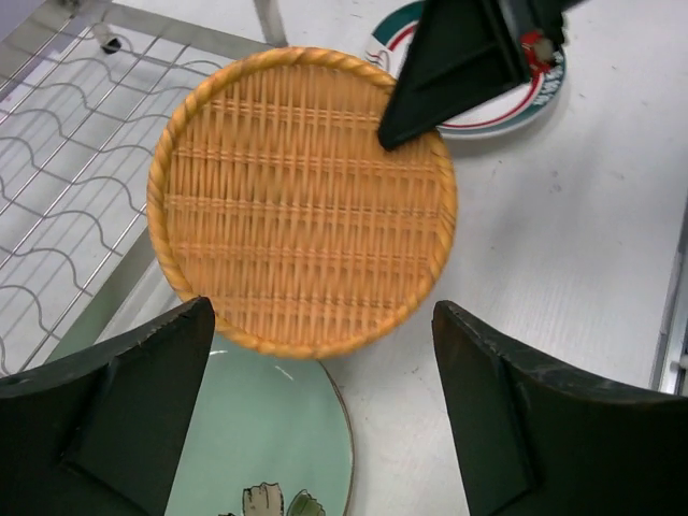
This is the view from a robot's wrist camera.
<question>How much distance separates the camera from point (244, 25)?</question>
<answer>51.1 cm</answer>
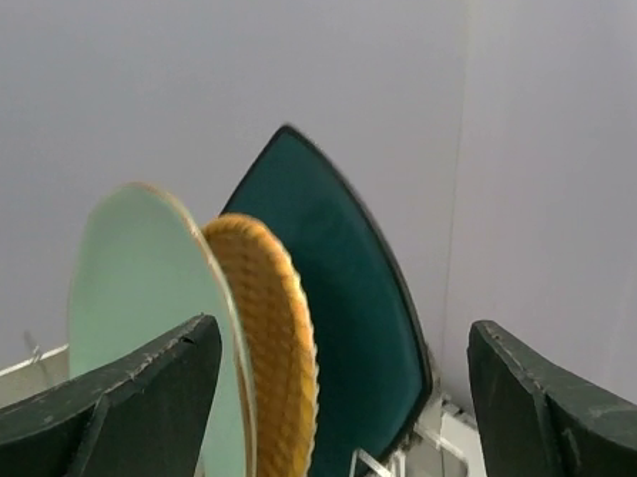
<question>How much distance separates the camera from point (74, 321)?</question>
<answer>34.2 cm</answer>
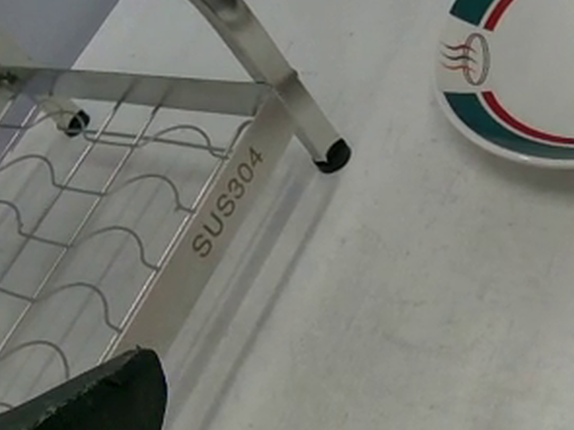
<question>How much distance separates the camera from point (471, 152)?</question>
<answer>42.4 cm</answer>
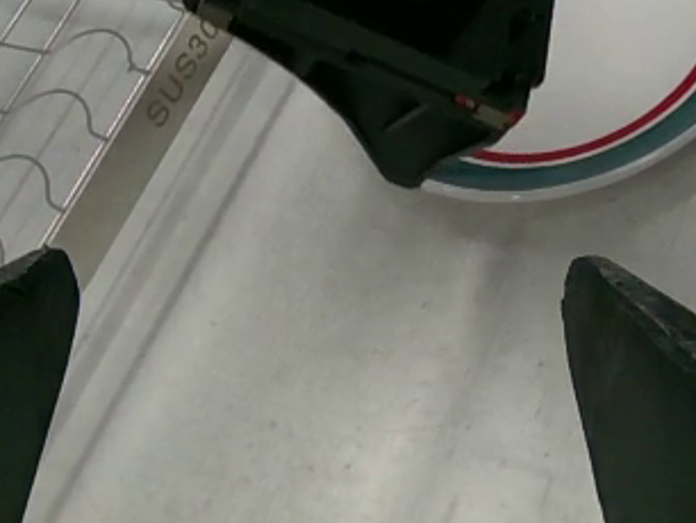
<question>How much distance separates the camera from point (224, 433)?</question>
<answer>37.6 cm</answer>
